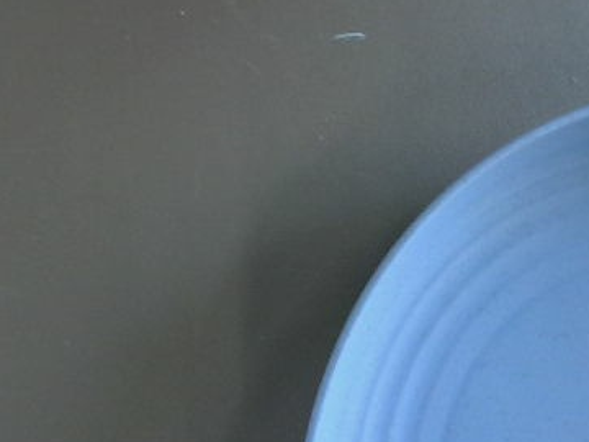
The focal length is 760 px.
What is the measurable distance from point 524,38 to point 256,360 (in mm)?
124

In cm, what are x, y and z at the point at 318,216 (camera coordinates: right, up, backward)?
(0.7, 0.1, -22.0)

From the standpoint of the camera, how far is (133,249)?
0.210m

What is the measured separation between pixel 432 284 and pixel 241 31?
89 mm

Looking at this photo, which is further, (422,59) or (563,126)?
(422,59)

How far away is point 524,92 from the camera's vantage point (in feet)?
0.765

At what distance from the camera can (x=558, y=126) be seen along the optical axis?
0.204 m

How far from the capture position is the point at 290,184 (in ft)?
0.718

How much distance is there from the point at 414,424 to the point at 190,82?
0.114m

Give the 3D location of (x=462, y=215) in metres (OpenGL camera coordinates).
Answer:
(0.044, 0.002, -0.206)

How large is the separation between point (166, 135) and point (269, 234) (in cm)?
4.1

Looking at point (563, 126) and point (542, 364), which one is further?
point (542, 364)

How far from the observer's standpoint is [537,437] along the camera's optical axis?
0.228 meters

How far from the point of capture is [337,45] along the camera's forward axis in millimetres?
222

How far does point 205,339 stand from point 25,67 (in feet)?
0.299

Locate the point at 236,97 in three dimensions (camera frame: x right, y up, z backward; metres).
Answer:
(-0.017, 0.035, -0.216)

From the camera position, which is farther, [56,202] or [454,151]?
[454,151]

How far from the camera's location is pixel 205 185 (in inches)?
8.44

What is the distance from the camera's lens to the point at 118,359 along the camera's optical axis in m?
0.209

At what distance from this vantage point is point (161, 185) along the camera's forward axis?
0.695 feet

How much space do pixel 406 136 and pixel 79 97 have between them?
3.74 inches
